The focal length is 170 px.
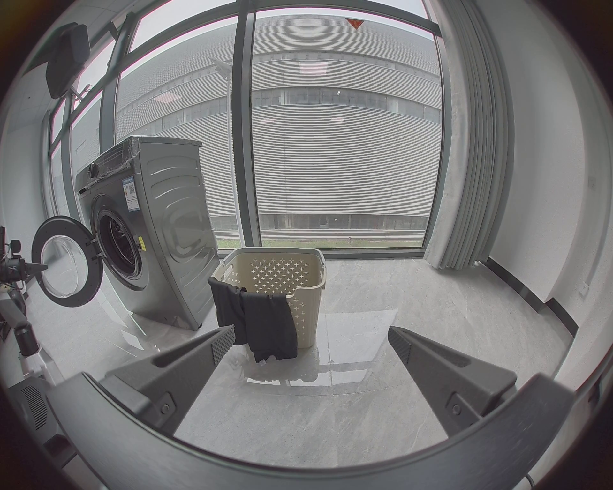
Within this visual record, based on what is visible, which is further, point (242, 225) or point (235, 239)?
point (235, 239)

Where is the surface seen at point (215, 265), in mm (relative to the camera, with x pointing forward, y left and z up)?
(853, 513, -116)

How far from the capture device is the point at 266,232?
1.277 m

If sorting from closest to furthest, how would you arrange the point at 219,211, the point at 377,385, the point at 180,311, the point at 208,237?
the point at 377,385
the point at 180,311
the point at 208,237
the point at 219,211

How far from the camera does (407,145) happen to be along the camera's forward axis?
98.5 cm

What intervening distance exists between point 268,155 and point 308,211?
0.492 meters

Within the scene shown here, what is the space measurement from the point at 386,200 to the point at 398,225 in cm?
25.2

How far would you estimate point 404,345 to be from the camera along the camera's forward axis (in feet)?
0.255

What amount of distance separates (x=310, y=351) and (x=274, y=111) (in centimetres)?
136.1

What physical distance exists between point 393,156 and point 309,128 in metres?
0.627

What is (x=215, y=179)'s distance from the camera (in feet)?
3.497

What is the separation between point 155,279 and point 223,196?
2.615ft

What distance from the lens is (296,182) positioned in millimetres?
1114

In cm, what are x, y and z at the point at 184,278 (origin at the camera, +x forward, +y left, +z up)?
(59.1, 51.8, -14.4)

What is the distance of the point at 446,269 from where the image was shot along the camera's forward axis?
110.0 centimetres

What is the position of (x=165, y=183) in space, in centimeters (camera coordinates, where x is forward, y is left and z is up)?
(47.1, 52.2, 22.3)

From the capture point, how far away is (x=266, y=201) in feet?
3.833

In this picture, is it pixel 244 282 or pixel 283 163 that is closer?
pixel 244 282

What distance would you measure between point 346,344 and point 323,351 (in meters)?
0.104

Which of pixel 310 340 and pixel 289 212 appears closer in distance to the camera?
pixel 310 340

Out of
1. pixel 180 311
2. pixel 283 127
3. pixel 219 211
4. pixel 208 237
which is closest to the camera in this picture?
pixel 180 311

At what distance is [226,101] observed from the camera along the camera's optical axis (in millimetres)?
818

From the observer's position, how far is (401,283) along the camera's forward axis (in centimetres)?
98.7
